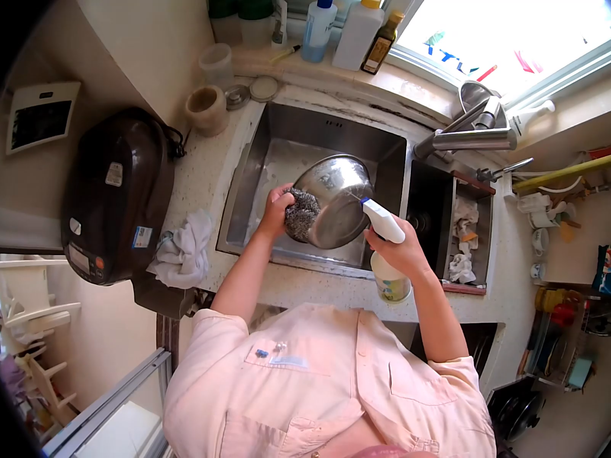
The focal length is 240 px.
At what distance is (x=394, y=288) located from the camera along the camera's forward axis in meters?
0.401

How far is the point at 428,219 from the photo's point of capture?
79.3 centimetres

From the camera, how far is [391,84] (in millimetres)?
529

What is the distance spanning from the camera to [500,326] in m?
0.628

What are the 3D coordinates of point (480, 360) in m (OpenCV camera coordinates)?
(0.719, 0.556, 0.657)

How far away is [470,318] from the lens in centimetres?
56.9

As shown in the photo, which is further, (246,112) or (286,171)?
(286,171)

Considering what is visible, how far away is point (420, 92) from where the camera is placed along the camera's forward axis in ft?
1.776

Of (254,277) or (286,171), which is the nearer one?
(254,277)

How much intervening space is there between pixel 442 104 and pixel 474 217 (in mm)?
385

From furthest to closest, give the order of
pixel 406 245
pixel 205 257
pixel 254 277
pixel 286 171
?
pixel 286 171
pixel 205 257
pixel 254 277
pixel 406 245

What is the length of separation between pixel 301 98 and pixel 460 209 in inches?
22.86

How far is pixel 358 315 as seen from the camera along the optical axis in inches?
15.52

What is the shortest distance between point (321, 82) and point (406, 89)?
24.3 cm

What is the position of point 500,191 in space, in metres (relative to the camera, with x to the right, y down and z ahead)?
(0.692, -0.141, 0.614)

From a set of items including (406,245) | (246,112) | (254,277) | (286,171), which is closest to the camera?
(406,245)

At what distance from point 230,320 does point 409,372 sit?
27.9 cm

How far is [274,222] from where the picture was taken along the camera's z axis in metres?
0.428

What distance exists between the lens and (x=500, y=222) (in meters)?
0.608

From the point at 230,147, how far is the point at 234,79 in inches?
8.84

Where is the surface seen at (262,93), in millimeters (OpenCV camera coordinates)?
(-119, -355, 537)

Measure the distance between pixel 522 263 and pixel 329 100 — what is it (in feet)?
3.042
